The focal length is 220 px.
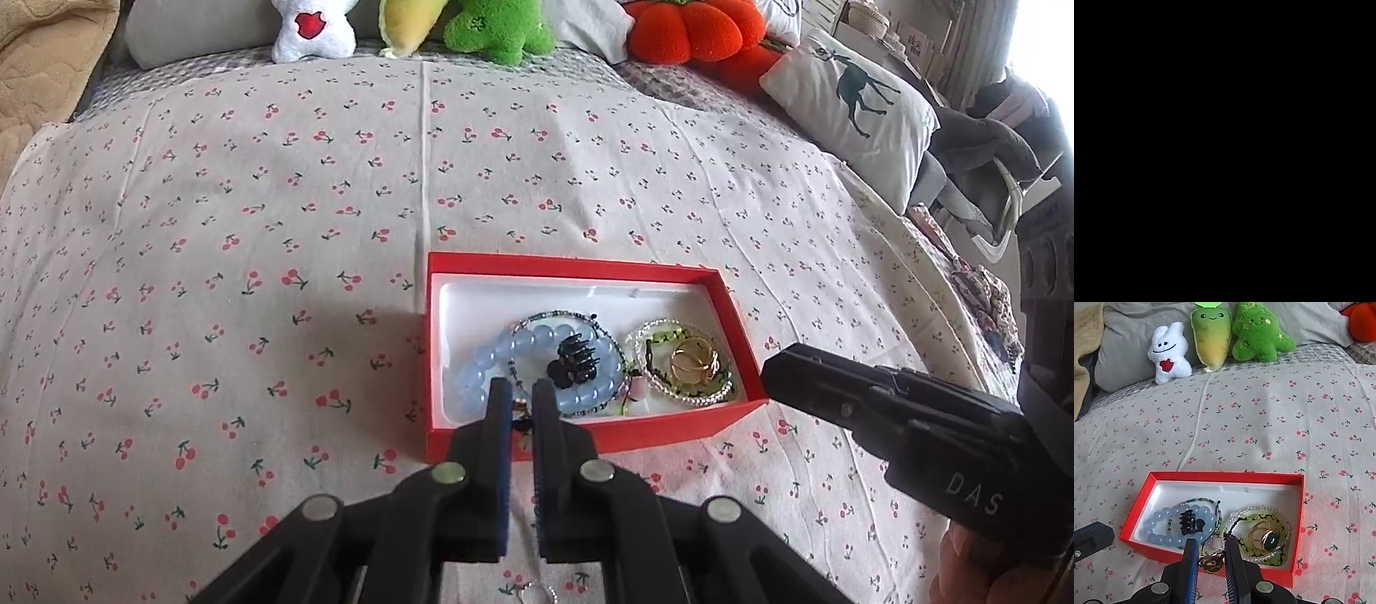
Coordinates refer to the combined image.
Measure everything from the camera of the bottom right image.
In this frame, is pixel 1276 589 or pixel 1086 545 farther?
pixel 1086 545

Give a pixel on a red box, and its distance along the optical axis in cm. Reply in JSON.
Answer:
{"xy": [1299, 508], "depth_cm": 18.6}

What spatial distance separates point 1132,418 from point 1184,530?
343 millimetres

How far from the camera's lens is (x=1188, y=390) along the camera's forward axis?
17.68 inches

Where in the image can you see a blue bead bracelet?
(1160, 519)

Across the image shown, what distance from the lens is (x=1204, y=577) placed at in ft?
0.672

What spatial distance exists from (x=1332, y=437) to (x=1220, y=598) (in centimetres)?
25.7

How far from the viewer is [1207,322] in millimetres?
519

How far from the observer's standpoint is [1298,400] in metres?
0.350

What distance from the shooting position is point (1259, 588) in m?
0.068

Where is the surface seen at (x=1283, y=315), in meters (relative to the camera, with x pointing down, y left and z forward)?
(-0.397, -0.168, 0.539)

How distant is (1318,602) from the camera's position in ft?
0.504

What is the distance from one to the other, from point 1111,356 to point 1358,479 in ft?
2.660

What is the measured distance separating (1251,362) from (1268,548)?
0.512 meters

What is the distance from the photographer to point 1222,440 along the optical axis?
0.351 metres

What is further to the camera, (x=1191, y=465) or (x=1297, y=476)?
(x=1191, y=465)

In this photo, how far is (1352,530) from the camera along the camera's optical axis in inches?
7.66

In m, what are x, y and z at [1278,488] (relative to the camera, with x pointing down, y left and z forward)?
(0.034, -0.052, 0.211)

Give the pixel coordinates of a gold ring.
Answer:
(1211,563)

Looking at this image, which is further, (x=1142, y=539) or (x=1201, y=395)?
(x=1201, y=395)
